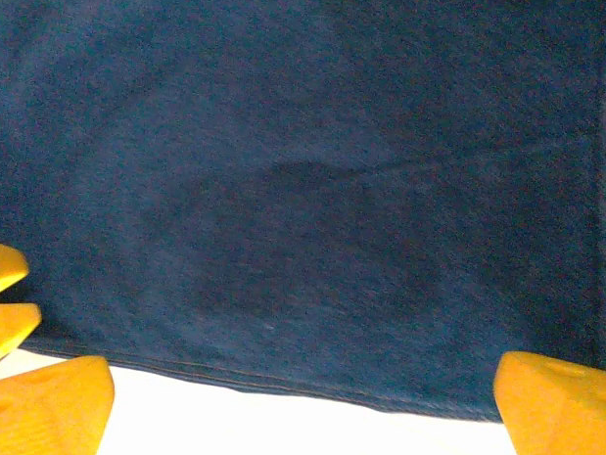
Question: From the camera, how far is point (x=478, y=22)?
Answer: 11.8 centimeters from the camera.

Question: At what distance from the camera does point (x=336, y=215) appear?
Answer: The camera is 15.0 centimeters from point (x=336, y=215).

Question: Figure out the depth difference between point (x=202, y=123) and the closer point (x=563, y=141)
Answer: My estimate is 6.7 centimeters.

Question: camera to point (x=82, y=98) distance pls
Answer: Around 22.2 centimeters.

Question: Depth estimate for point (x=527, y=294), please.
Answer: It's roughly 11.8 centimeters from the lens.

Question: Tell me the distance between the camera and point (x=322, y=127).
Answer: I'd estimate 14.7 centimeters.

